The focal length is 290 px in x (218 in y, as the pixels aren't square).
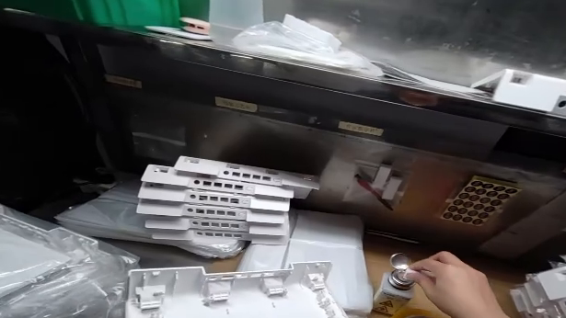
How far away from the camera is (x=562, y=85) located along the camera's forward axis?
12.24 inches

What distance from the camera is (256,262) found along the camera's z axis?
444 millimetres

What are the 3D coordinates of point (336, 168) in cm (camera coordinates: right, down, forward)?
(11.8, 2.6, 65.1)

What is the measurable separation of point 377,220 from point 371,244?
0.093 m

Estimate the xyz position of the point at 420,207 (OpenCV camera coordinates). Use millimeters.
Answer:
(284, 124, 561)

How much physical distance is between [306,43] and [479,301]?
0.444 metres

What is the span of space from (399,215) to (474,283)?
31.7 cm

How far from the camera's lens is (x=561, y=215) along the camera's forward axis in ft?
1.545

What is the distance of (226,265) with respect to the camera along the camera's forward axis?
488 mm

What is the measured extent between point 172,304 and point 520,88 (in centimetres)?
46.9

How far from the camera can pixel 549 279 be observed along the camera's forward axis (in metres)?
0.345

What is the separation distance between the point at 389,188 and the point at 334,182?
0.119m

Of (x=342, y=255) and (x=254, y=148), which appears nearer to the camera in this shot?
(x=342, y=255)

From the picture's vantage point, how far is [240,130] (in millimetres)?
755

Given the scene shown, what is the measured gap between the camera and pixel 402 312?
1.158 ft

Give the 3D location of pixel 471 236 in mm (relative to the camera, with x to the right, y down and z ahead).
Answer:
(411, 209, 549)

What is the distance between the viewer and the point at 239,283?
0.306m

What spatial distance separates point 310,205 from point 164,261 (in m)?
0.319

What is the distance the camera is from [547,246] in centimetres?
49.9
